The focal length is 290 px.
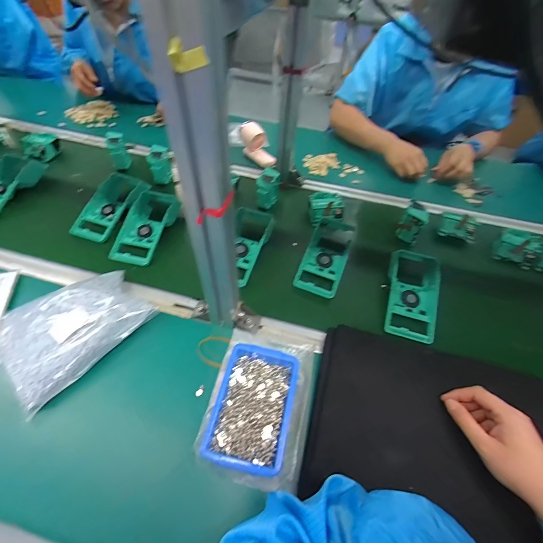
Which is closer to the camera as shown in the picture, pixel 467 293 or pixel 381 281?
pixel 381 281

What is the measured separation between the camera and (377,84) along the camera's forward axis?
2.831ft

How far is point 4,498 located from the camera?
0.35 m

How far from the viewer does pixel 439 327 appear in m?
0.80

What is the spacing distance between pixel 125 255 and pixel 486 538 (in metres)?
0.68

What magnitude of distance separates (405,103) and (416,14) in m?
0.22

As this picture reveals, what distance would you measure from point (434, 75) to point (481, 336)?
0.72m

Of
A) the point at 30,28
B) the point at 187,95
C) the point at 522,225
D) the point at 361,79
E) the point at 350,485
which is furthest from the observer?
the point at 30,28

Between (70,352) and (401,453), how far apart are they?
0.48 m

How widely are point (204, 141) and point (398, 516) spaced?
33.6 centimetres

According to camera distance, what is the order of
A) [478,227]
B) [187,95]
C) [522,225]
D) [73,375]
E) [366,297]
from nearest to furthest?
[187,95]
[73,375]
[366,297]
[478,227]
[522,225]

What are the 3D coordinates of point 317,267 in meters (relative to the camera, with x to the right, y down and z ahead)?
(0.093, -0.007, 0.574)

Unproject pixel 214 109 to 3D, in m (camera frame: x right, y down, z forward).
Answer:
(-0.045, -0.129, 0.229)

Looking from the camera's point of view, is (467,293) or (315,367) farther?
(467,293)

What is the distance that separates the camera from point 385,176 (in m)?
0.85

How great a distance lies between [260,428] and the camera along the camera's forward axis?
37.4 centimetres

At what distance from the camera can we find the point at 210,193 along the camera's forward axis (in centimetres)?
27.7

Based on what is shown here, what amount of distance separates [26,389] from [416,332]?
60.5cm

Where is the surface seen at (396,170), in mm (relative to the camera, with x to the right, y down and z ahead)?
(351, -283, 806)

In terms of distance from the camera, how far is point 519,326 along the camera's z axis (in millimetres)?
661

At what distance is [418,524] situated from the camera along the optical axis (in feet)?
0.73

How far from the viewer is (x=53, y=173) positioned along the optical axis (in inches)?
28.95

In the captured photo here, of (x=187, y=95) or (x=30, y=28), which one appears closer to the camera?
(x=187, y=95)
